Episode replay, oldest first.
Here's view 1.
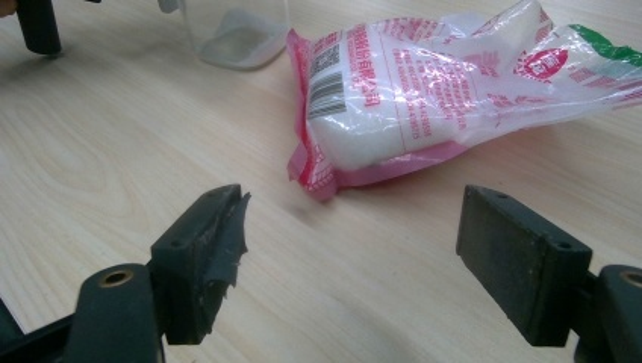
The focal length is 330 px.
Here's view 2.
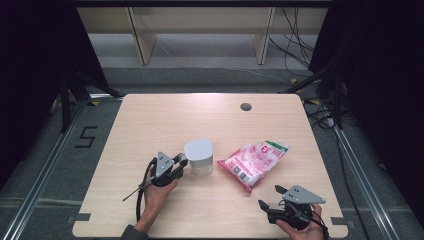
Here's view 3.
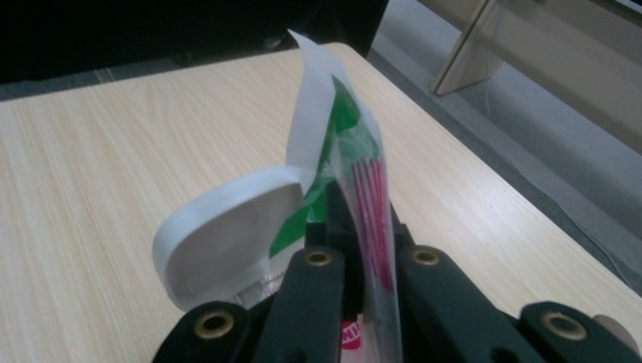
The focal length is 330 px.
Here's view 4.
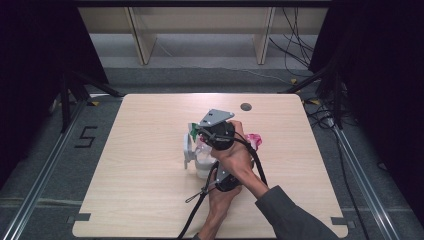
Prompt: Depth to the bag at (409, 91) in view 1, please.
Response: The picture puts the bag at (409, 91) in view 1 at a depth of 16.0 centimeters.

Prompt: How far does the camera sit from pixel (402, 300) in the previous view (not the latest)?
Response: Pixel (402, 300) in the previous view (not the latest) appears at a camera distance of 6.8 centimeters.

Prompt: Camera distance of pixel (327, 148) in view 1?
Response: From the lens, pixel (327, 148) in view 1 is about 16.9 centimeters away.

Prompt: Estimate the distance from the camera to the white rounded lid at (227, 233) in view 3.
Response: Along the camera's viewing axis, the white rounded lid at (227, 233) in view 3 is 13.5 centimeters out.

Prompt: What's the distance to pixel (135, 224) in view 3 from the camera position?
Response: Pixel (135, 224) in view 3 lies at roughly 29.6 centimeters from the camera.

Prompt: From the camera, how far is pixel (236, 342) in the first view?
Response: Pixel (236, 342) in the first view is at a depth of 14.1 centimeters.

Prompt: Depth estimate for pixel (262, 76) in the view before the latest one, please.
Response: The distance between the lens and pixel (262, 76) in the view before the latest one is 46.9 centimeters.

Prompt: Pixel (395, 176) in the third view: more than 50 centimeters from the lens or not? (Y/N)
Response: N

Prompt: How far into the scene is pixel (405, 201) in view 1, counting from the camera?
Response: The distance between the camera and pixel (405, 201) in view 1 comes out to 18.3 centimeters.

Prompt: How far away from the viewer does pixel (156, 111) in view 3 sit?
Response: Relative to the camera, pixel (156, 111) in view 3 sits at a depth of 38.5 centimeters.

